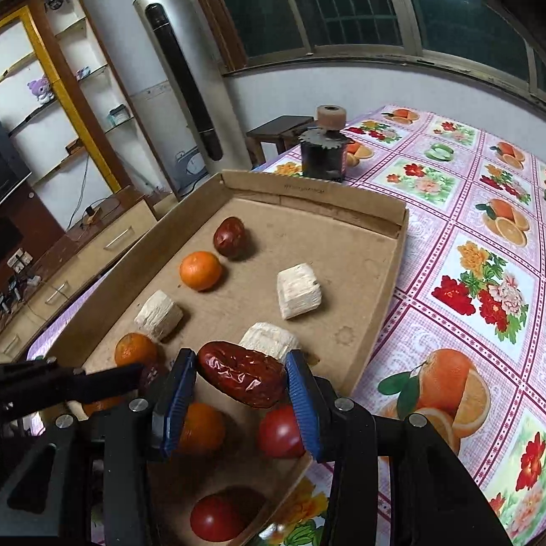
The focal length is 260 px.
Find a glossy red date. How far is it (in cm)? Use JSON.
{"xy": [252, 378], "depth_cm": 10.6}
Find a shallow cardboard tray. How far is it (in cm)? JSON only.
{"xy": [347, 232], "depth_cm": 21.7}
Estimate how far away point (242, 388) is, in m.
0.106
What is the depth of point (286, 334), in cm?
14.2
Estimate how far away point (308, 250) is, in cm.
21.5
